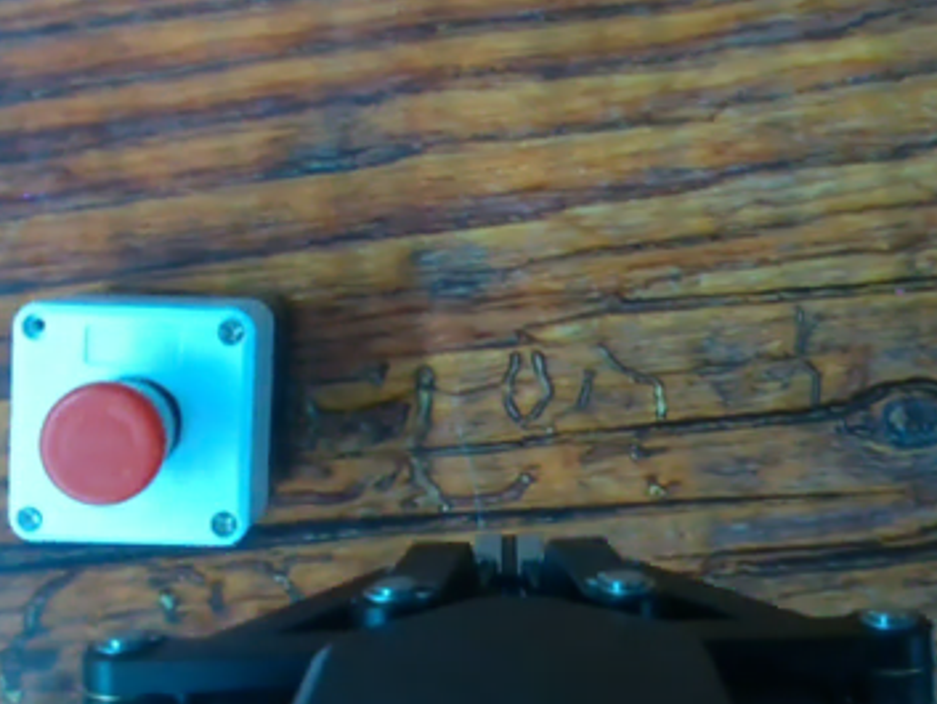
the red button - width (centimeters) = 3.4
